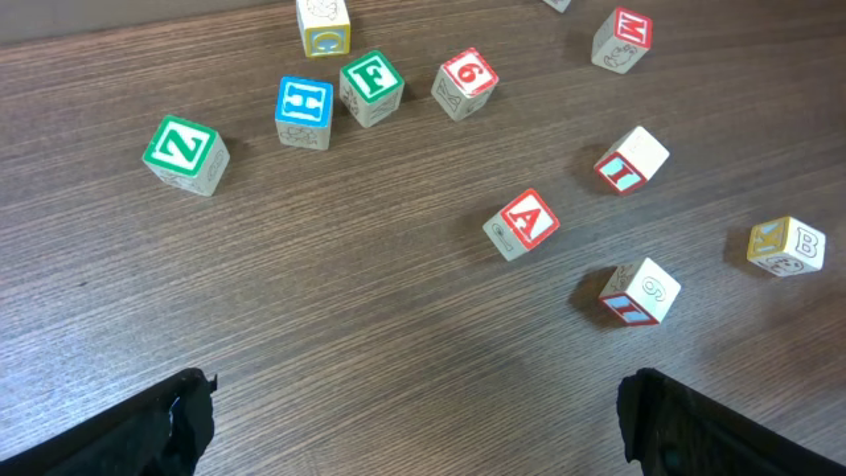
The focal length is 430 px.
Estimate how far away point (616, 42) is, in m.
0.319
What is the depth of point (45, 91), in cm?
25.6
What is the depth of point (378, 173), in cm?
28.2
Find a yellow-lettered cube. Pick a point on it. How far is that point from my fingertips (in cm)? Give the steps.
Where the fingertips would meet: pixel (419, 390), depth: about 9.5 cm
Yellow-lettered cube: pixel (787, 247), depth: about 29.2 cm
Ahead = object depth - fingertip depth = 29.2 - 9.5 = 19.7 cm
Right of the fingertips: about 25.1 cm
Down from the fingertips: about -2.7 cm
Straight-line distance = sqrt(ahead^2 + right^2 + down^2) = sqrt(19.7^2 + 25.1^2 + (-2.7)^2) = 32.0 cm
